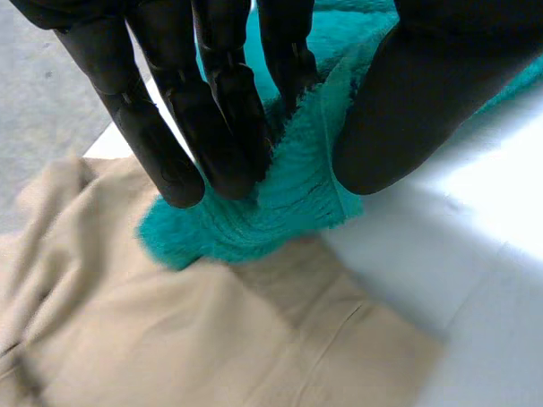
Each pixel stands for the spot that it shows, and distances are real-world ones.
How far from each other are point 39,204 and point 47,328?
11.2 centimetres

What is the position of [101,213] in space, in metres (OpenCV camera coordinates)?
(-0.117, 0.007, 0.241)

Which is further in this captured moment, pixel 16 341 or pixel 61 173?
pixel 61 173

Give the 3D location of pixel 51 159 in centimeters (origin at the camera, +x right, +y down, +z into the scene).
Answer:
(-32.0, -6.4, 50.9)

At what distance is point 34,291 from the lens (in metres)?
0.248

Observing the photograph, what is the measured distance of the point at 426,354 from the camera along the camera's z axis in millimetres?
108

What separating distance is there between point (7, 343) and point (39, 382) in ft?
0.105

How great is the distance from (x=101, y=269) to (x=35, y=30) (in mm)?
396

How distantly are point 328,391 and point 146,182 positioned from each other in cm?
19.5

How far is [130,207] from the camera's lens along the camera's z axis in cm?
25.0

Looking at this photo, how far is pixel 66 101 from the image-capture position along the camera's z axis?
49.4cm

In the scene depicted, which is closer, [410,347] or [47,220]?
[410,347]

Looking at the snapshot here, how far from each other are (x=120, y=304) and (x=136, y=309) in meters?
0.021

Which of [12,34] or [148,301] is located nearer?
[148,301]

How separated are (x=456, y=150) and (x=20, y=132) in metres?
0.543

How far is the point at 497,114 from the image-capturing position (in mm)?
145

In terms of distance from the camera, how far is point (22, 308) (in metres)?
0.238

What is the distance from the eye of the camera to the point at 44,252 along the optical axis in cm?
27.3

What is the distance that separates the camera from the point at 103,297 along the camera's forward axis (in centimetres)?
22.6

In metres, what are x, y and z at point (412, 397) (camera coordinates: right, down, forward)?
(0.042, 0.058, 0.104)

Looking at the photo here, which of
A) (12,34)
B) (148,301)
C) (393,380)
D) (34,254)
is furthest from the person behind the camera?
(12,34)

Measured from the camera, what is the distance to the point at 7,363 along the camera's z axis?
0.687 feet

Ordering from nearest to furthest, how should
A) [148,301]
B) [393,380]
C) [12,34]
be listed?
[393,380] < [148,301] < [12,34]
